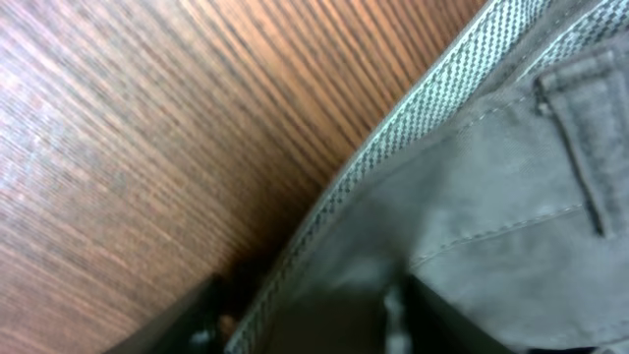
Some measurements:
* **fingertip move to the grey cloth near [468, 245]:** Right 0.05 metres; up 0.01 metres; forward 0.01 metres.
